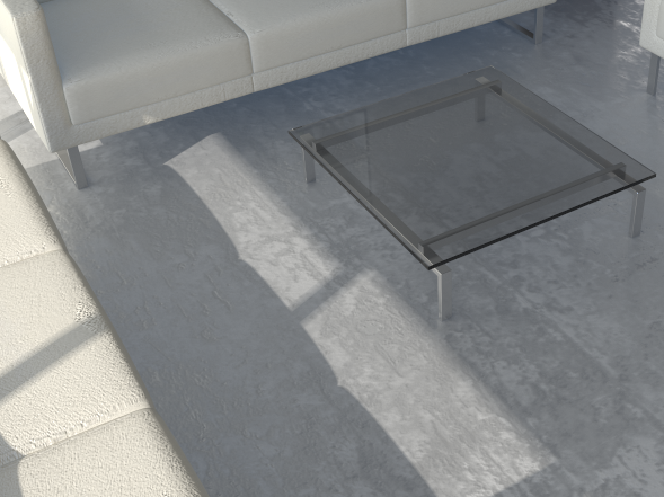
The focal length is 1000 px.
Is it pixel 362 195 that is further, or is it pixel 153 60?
pixel 153 60

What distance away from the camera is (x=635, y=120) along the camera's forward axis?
322cm

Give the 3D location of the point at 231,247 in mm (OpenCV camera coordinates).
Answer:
(-278, -4, 2830)

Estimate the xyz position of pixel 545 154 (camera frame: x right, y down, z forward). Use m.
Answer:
(0.59, -0.26, 2.74)

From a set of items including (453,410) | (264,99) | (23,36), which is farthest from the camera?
(264,99)

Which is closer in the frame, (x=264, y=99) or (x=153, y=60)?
(x=153, y=60)

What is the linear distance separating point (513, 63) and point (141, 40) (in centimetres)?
134

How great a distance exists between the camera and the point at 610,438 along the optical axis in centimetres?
217

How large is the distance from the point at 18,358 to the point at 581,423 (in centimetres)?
119

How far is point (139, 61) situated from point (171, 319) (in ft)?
2.73

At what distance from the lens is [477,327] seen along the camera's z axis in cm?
249

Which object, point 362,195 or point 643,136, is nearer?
point 362,195

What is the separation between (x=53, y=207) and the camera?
3052 millimetres

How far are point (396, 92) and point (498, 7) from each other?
0.49 metres

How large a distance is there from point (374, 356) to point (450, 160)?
641 millimetres

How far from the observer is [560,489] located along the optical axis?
2.07m

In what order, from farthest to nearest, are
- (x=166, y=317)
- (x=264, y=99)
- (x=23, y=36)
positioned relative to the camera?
(x=264, y=99), (x=23, y=36), (x=166, y=317)

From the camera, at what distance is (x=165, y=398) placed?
7.81 ft

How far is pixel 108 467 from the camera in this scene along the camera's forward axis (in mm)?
1730

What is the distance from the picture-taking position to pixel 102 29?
3.13 m

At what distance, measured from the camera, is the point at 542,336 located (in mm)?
2440

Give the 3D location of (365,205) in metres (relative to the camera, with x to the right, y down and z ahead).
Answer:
(0.09, -0.11, 2.61)

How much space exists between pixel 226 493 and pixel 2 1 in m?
1.53
